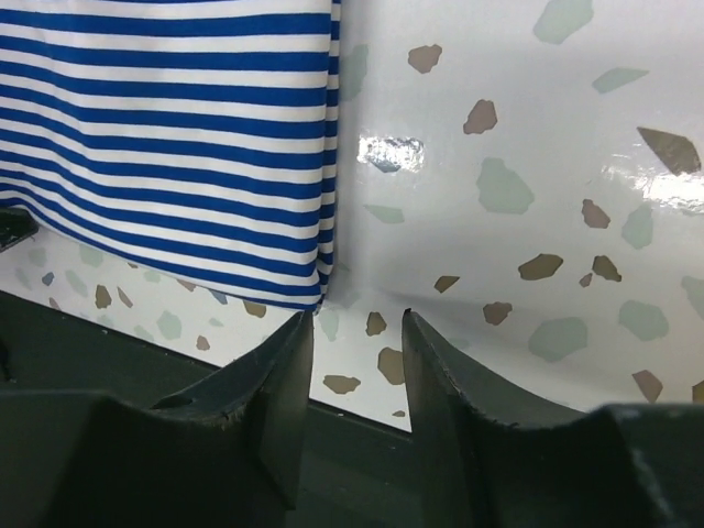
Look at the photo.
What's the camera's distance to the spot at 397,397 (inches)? 7.5 inches
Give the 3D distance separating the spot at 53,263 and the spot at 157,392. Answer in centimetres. 9.8 centimetres
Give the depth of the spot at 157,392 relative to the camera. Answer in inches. 10.3 inches
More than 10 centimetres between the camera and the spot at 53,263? Yes
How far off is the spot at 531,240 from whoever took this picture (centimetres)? 13.8 centimetres
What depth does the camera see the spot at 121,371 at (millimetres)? 270 millimetres
